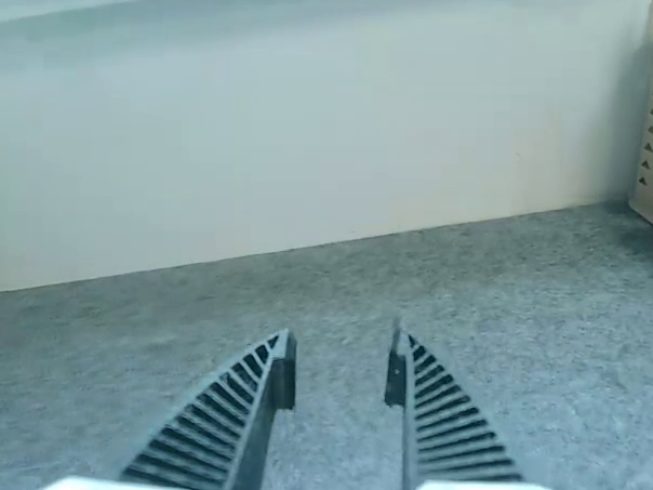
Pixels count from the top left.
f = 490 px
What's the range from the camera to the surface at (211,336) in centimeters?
39 centimetres
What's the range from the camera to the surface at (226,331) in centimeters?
39 centimetres
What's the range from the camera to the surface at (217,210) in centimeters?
49 centimetres
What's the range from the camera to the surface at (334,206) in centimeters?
51 centimetres
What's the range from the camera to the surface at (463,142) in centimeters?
49 centimetres
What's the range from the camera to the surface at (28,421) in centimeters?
34 centimetres
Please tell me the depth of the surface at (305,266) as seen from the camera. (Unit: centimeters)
47 centimetres
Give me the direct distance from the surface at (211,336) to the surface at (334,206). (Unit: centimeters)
19 centimetres
